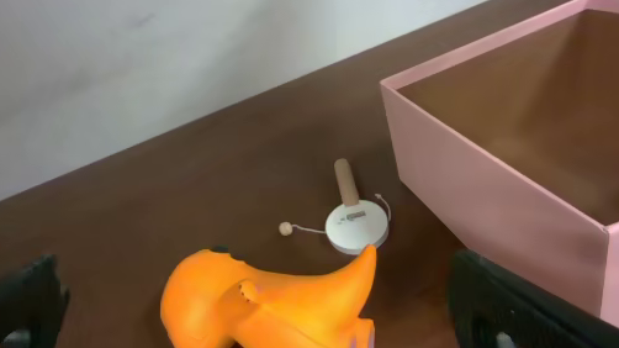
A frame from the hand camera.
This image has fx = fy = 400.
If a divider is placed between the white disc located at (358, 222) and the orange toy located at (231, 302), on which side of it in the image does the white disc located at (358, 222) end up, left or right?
right
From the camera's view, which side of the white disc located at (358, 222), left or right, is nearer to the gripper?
left
